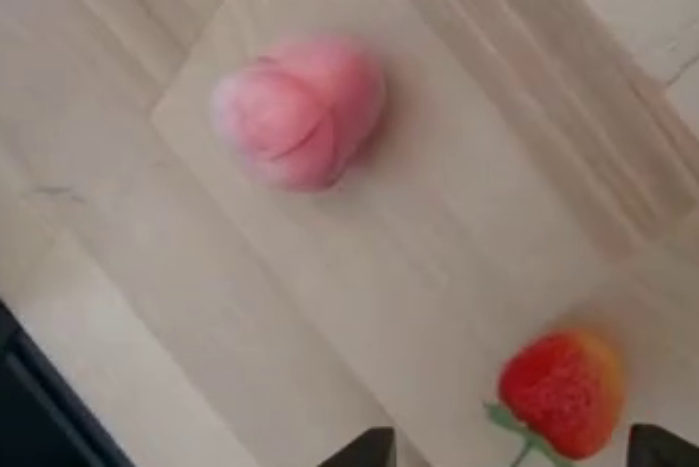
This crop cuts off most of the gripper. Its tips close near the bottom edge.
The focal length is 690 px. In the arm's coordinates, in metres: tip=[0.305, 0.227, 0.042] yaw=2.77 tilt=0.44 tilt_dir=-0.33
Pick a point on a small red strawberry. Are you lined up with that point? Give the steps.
Small red strawberry: at (563, 393)
Where the gripper would land: (565, 377)
Error right in the image: about 0.000 m
Error up in the image: about -0.003 m
Image right, in the arm's axes = (cos(yaw), sin(yaw)) = (cos(2.77), sin(2.77)) = (-0.932, 0.363)
Image up, in the arm's axes = (-sin(yaw), cos(yaw)) = (-0.363, -0.932)
Move = error right * image right + error up * image up = 0.000 * (-0.932, 0.363) + (-0.003) * (-0.363, -0.932) = (0.001, 0.003) m
Target = tip + move = (0.305, 0.227) + (0.001, 0.003) = (0.306, 0.230) m
Distance to move = sqrt(0.001^2 + 0.003^2) = 0.003 m
Lined up (within 0.02 m)? 0.003 < 0.02, so yes
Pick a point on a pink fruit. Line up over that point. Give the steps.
Pink fruit: at (299, 114)
Where the gripper would land: (565, 377)
Error right in the image: about -0.051 m
Error up in the image: about 0.049 m
Image right, in the arm's axes = (cos(yaw), sin(yaw)) = (cos(2.77), sin(2.77)) = (-0.932, 0.363)
Image up, in the arm's axes = (-sin(yaw), cos(yaw)) = (-0.363, -0.932)
Move = error right * image right + error up * image up = -0.051 * (-0.932, 0.363) + 0.049 * (-0.363, -0.932) = (0.030, -0.064) m
Target = tip + move = (0.305, 0.227) + (0.030, -0.064) = (0.335, 0.163) m
Distance to move = sqrt(0.030^2 + (-0.064)^2) = 0.071 m
Lined up to begin with (within 0.02 m)? 0.071 >= 0.02, so no
